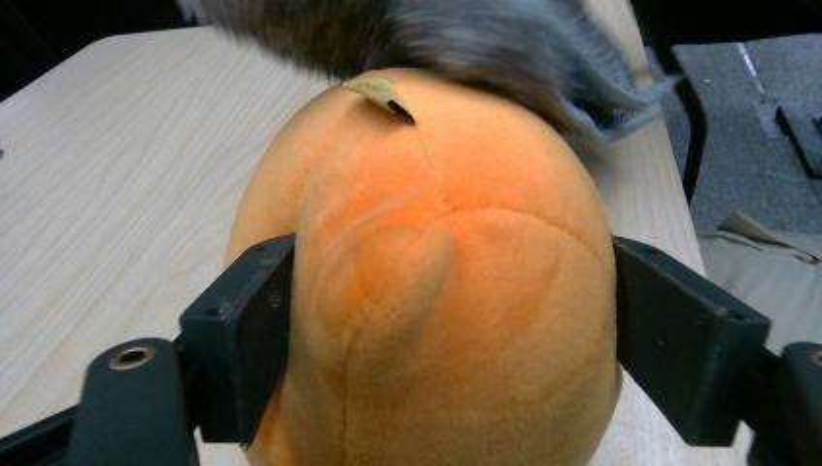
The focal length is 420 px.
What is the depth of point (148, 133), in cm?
33.3
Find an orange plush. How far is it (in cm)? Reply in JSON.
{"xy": [454, 367], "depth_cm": 6.5}
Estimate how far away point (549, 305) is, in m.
0.068
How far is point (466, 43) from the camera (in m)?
0.097
